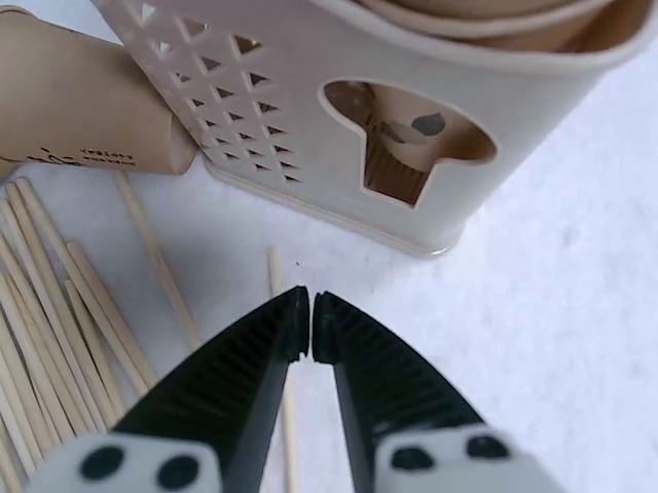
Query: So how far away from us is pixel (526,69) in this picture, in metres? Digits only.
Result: 0.089
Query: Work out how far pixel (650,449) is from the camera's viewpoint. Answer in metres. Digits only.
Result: 0.208
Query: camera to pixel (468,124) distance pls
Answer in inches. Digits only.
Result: 4.9
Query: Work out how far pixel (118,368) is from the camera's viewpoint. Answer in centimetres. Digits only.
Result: 23.0
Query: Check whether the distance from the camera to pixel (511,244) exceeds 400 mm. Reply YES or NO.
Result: NO
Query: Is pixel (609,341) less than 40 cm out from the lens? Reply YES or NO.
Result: YES
